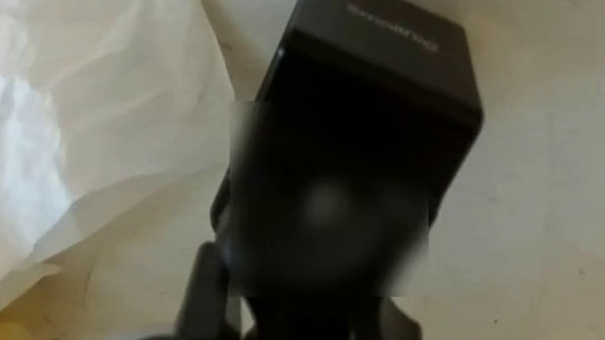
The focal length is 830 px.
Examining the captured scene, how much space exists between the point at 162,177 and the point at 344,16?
67 millimetres

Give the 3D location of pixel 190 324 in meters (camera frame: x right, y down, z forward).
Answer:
(-0.017, 0.023, 0.127)

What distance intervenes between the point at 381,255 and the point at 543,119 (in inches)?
4.20

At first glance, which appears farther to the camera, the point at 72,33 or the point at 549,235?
the point at 549,235

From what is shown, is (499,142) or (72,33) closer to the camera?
(72,33)

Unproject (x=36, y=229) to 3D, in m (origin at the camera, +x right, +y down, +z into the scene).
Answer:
(-0.068, 0.015, 0.214)

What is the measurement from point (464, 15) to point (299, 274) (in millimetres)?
112

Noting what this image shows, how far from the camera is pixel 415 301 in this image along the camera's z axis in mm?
287

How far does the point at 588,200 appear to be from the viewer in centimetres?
26.1

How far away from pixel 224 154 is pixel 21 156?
5.7 cm

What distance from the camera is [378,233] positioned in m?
0.167

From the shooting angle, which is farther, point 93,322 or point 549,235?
point 93,322

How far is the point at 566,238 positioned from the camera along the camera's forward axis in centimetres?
26.9

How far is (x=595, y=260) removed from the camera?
0.893ft

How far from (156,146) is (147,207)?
0.063 m

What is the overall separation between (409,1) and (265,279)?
4.42 inches

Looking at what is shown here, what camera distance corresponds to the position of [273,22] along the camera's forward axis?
0.801 feet

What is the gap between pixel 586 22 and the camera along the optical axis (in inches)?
9.24

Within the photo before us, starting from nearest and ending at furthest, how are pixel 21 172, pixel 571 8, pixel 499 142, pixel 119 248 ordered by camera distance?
pixel 21 172
pixel 571 8
pixel 499 142
pixel 119 248

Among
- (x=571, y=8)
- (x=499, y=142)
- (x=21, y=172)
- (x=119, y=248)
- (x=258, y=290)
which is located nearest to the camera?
(x=258, y=290)

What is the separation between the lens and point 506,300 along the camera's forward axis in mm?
283

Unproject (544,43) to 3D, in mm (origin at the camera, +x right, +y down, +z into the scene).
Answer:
(70, -36, 239)

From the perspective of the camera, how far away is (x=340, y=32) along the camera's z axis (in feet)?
0.613
